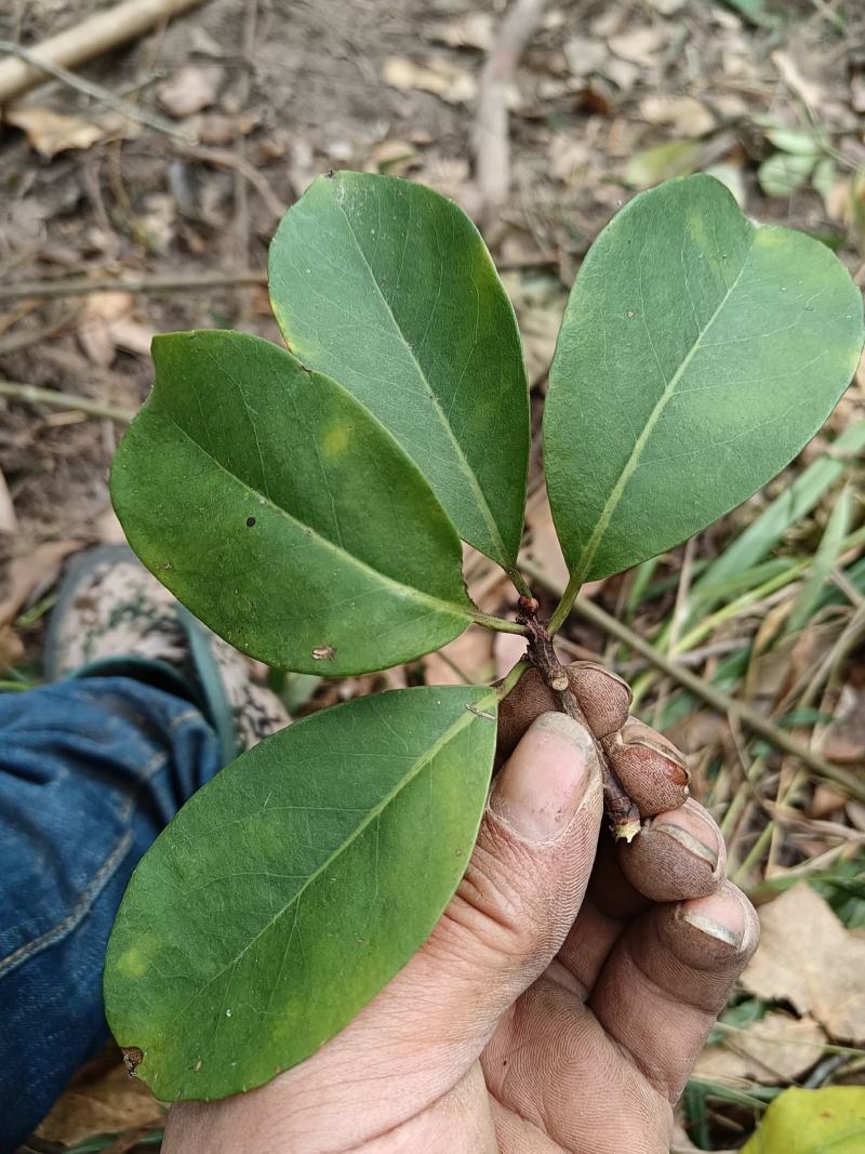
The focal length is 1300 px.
* **the broad green leaf @ <295, 888> observed depth:** 26 centimetres
* **point <667, 273> / the broad green leaf @ <295, 888> distance:** 15 centimetres
* **range to point <583, 376>:** 27 centimetres
* **point <306, 412> camera range:** 25 centimetres
* **measured depth of point <397, 513>:** 25 centimetres
* **Distance (point <306, 412>, point <583, 376>):** 6 centimetres
* **viewer distance to point <667, 273>:** 28 centimetres
